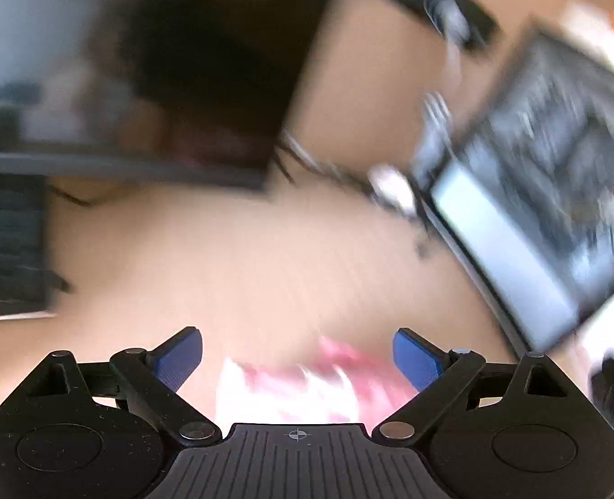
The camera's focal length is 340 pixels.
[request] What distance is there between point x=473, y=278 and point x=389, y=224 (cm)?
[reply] Close to 16.4 centimetres.
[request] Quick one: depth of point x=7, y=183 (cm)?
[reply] Approximately 19.5 centimetres.
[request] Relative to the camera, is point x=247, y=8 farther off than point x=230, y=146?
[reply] No.
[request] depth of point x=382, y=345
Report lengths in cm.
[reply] Somewhere near 32.9 centimetres.
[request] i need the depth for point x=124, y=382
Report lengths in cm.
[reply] Roughly 7.4 centimetres.
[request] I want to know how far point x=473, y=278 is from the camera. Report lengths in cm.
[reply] Its depth is about 49.5 centimetres.
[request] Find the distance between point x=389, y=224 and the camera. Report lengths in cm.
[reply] The camera is 50.8 centimetres from point x=389, y=224.
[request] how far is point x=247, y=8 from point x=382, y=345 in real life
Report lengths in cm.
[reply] Around 31.6 centimetres.
